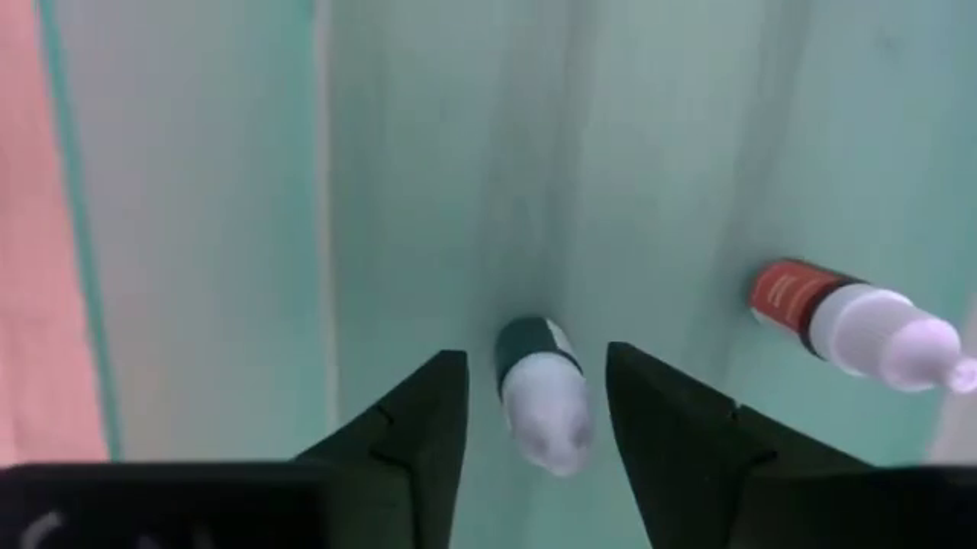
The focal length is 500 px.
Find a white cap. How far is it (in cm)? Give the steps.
Position in the image: (887, 342)
Opposite edges: (884, 381), (911, 303)
Size in the image = sqrt((911 - 884)^2 + (381 - 303)^2) = 83 px
Actual size ≈ 1.5 cm
Depth = focal length * actual size / size in the image = 500 * 1.5 / 83 = 9.0 cm
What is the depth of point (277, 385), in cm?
12.8
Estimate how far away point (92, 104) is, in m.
0.109
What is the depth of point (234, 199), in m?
0.116
